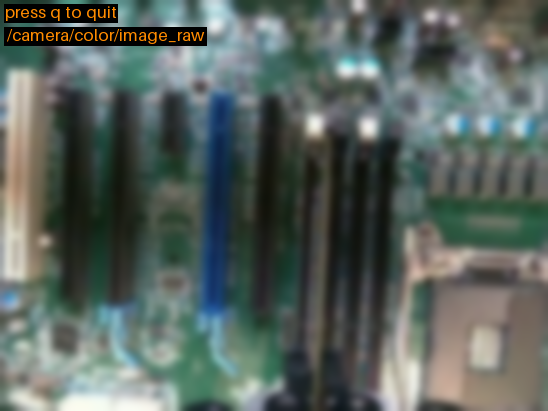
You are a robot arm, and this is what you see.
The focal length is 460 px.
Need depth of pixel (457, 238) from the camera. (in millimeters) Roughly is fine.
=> 191
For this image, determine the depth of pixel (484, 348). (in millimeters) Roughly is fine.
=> 188
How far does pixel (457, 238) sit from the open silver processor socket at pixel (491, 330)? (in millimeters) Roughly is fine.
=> 42
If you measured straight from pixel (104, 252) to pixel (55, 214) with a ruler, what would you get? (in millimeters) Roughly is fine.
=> 27
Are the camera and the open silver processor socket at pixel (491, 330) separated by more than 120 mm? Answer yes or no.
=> Yes.
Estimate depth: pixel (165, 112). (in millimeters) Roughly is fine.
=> 191
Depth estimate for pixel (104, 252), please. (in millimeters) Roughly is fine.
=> 198
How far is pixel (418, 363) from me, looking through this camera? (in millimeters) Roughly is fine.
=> 189
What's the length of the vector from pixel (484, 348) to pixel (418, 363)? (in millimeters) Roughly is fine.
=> 29
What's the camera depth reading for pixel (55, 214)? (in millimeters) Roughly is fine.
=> 199
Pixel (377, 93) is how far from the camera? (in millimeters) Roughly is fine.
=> 194
